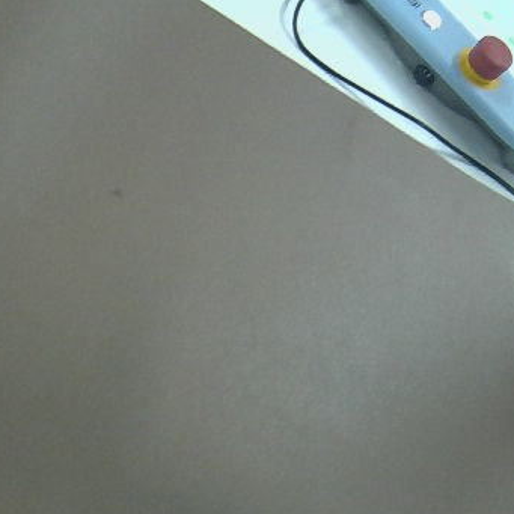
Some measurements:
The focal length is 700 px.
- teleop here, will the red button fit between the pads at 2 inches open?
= Yes
